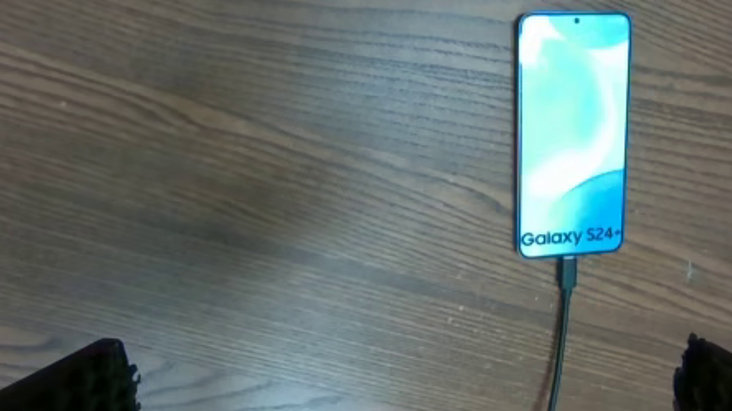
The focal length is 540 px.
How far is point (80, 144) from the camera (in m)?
0.308
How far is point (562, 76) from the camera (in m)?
0.337
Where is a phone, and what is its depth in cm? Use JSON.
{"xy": [575, 43], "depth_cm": 33.4}
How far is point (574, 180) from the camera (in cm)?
35.0
